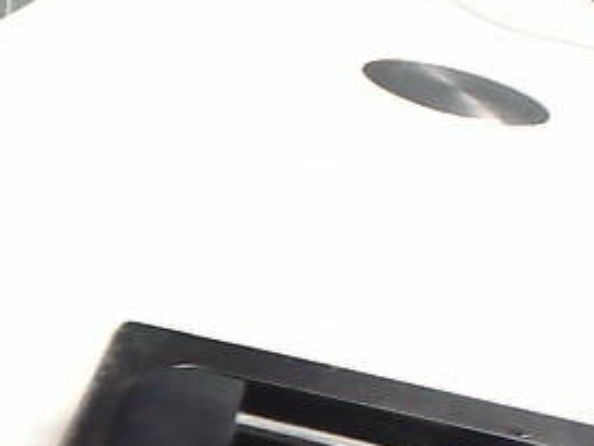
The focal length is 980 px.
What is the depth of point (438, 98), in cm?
81.9
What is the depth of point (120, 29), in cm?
80.9
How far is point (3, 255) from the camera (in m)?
0.43
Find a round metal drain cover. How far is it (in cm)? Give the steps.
Location: (458, 92)
Endpoints: (363, 70), (547, 113)
Apparent size = sqrt((547 - 363)^2 + (113 - 70)^2) = 189 px
Physical size ≈ 16.3 cm
Distance = focal length * physical size / apparent size = 980 * 16.3 / 189 = 84.5 cm
